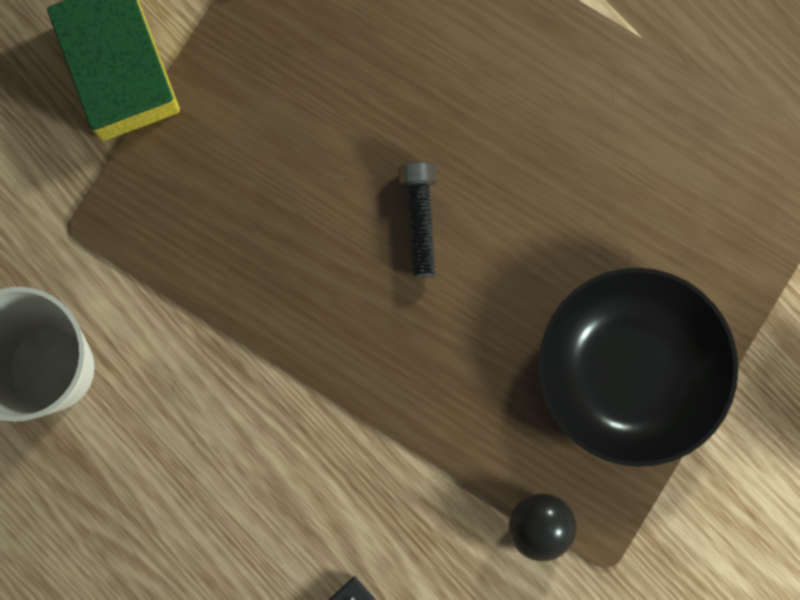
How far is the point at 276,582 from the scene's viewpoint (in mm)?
1109

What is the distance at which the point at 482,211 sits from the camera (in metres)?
1.136

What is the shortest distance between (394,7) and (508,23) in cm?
7.7

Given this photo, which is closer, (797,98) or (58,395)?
(58,395)

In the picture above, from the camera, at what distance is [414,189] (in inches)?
44.04

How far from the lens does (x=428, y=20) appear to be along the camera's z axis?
3.781ft

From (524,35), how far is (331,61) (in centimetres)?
12.9

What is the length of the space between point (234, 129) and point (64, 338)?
0.579 feet

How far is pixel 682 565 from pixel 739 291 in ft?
0.594

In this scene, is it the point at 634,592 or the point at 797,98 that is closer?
the point at 634,592

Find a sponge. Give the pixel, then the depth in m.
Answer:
(113,64), 1.111 m

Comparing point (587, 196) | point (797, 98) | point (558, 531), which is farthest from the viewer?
point (797, 98)

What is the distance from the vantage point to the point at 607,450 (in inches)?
42.98

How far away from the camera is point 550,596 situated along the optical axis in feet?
3.628

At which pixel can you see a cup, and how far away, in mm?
[40,355], 1125 mm

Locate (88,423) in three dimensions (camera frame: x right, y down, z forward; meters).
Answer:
(-0.202, 0.080, 1.123)

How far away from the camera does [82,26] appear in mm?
1115

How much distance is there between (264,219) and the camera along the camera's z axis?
1.136m

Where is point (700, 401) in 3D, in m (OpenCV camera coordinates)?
(0.192, 0.065, 1.106)
